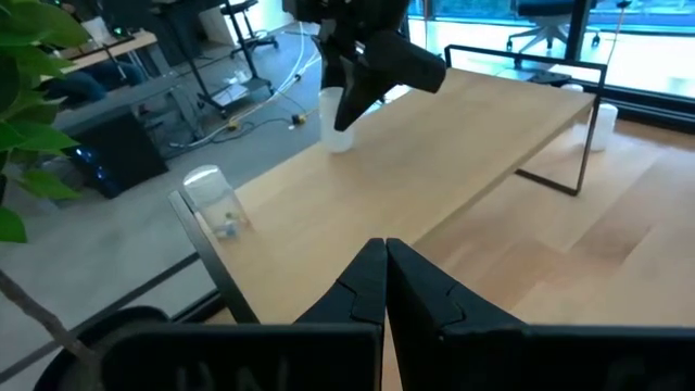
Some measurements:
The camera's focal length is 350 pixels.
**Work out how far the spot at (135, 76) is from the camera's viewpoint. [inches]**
108.2 inches

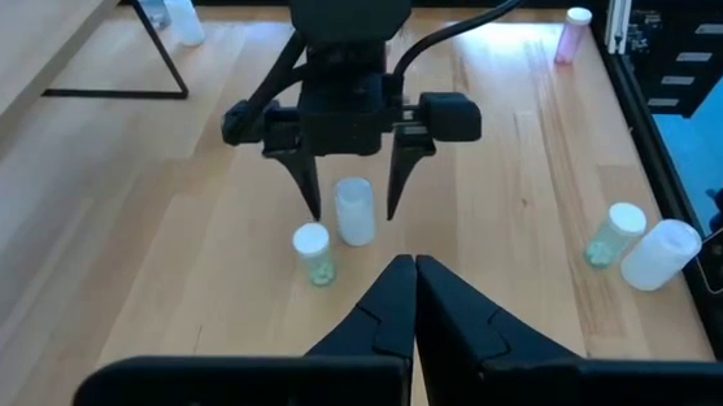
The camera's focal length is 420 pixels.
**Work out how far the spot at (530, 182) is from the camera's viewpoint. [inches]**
16.3 inches

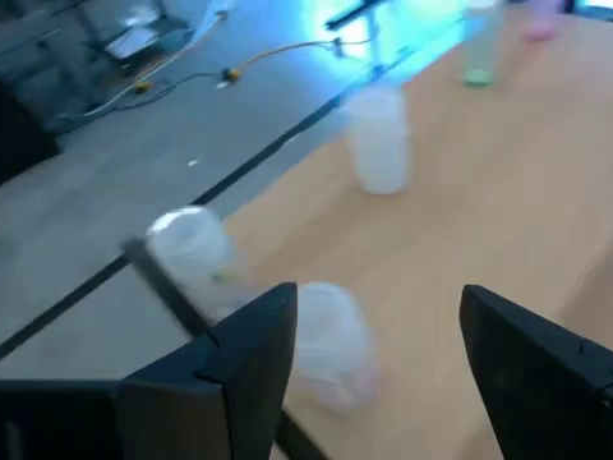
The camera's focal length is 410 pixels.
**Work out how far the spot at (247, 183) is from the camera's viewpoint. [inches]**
72.4 inches

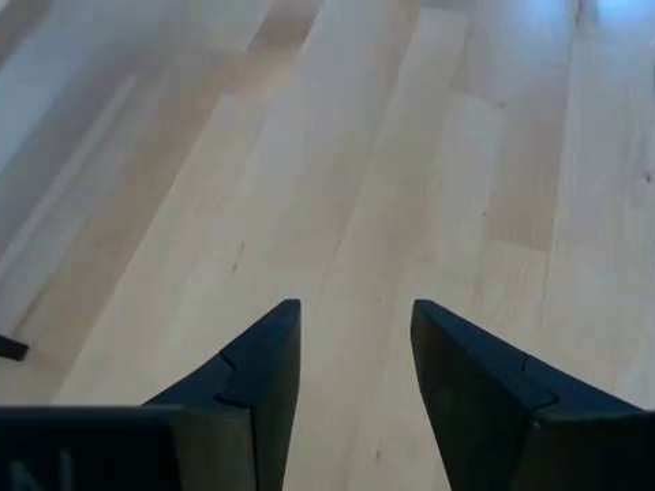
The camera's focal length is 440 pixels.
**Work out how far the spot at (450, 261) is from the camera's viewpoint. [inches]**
12.3 inches

